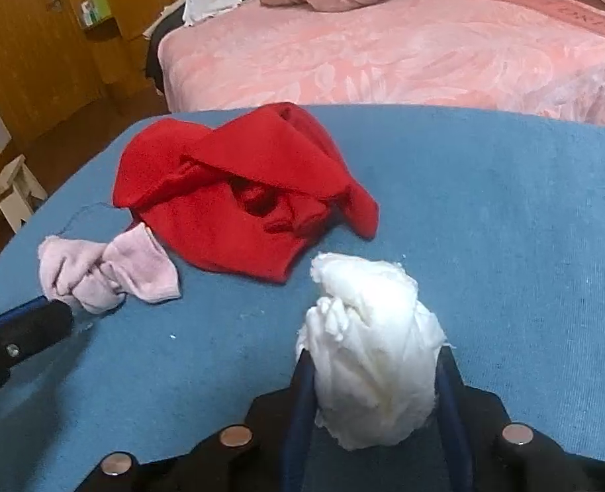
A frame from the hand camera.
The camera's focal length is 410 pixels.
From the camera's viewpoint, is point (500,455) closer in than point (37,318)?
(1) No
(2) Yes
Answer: (2) Yes
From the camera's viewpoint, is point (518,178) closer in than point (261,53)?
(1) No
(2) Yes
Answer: (2) Yes
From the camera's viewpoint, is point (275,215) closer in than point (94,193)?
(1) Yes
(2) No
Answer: (1) Yes
